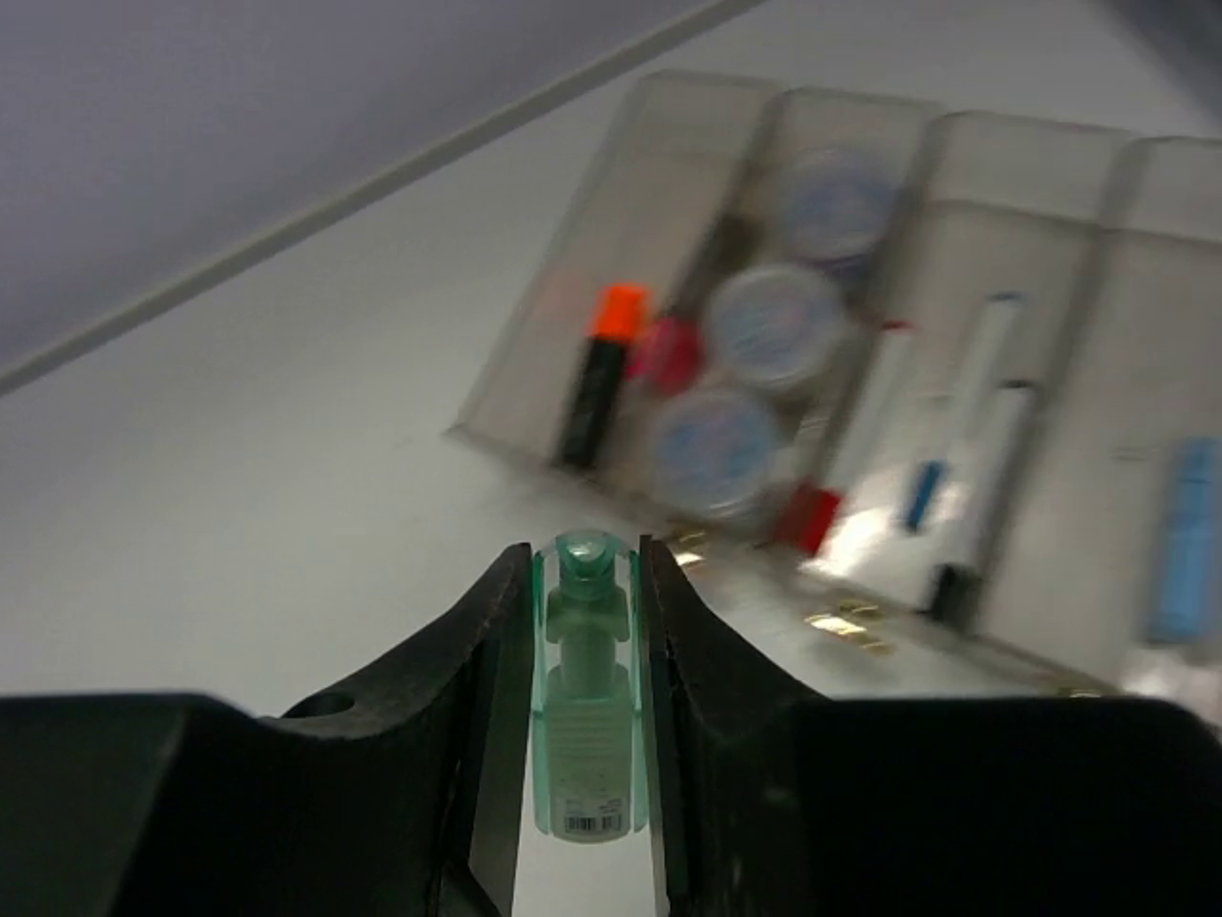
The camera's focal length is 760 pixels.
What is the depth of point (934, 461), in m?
0.35
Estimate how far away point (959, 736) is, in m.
0.03
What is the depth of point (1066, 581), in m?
0.32
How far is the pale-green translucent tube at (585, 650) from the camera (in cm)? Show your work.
Physical span ≈ 5.4 cm
Endpoints: (582, 531), (592, 841)
Span in the image = sqrt((592 - 582)^2 + (841 - 531)^2) = 310 px
Distance = focal length * physical span / span in the image = 760 * 5.4 / 310 = 13.2 cm
